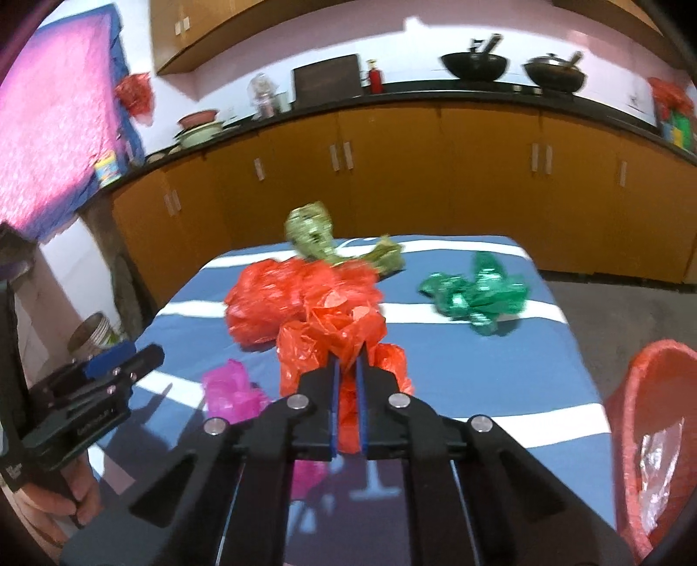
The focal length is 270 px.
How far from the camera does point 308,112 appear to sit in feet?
2.861

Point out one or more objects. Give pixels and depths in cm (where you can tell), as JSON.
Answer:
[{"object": "blue striped table", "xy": [479, 375], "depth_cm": 19.4}, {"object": "small crumpled red plastic bag", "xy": [336, 335], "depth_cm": 11.8}, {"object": "red basket", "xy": [654, 436]}]

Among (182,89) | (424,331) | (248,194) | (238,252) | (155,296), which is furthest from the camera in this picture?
(182,89)

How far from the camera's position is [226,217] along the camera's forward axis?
4.363 ft

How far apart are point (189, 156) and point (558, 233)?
5.590ft

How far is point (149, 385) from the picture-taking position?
0.234m

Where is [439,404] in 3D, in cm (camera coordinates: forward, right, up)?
(18.3, 7.1, -9.3)

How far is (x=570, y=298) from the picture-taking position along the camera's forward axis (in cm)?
83.4

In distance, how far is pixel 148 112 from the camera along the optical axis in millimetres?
1131

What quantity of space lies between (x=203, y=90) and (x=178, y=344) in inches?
83.24

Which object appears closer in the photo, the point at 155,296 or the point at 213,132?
the point at 155,296

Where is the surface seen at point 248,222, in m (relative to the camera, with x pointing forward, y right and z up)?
(1.297, -0.508, 0.320)

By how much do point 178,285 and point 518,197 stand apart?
152.2cm

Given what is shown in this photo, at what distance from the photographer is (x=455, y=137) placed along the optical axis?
770 mm

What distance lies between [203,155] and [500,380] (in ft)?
4.894

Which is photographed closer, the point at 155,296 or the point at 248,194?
the point at 155,296

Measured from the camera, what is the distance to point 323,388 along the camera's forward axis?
0.086 m

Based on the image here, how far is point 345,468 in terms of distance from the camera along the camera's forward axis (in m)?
0.155
